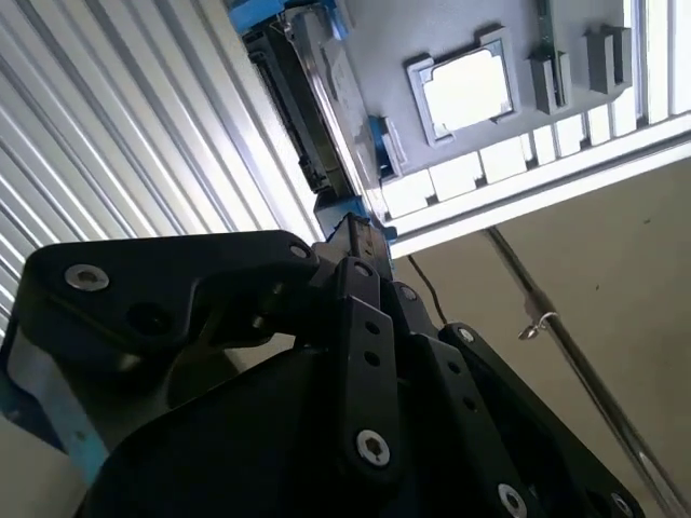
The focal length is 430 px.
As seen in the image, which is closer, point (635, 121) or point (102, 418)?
point (102, 418)

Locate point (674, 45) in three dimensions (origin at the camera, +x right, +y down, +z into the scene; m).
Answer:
(0.218, -0.144, 0.281)

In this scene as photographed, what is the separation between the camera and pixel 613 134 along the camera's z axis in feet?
1.02

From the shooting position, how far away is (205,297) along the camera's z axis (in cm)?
8.6

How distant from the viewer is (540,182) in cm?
33.3

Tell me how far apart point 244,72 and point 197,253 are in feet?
0.79

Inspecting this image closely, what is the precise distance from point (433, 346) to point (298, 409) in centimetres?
3.6

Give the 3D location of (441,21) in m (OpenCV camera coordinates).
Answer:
(0.060, -0.152, 0.266)

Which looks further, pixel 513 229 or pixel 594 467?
pixel 513 229

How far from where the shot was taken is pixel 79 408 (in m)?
0.06

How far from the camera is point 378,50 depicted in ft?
0.90

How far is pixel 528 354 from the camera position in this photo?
55.77 inches

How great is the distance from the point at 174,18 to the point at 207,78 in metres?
0.04

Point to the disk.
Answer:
(336, 95)

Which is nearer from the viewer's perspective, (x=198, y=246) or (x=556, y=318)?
(x=198, y=246)

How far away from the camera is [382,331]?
3.62 inches

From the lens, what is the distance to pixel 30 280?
64 millimetres

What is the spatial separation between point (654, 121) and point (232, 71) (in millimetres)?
303
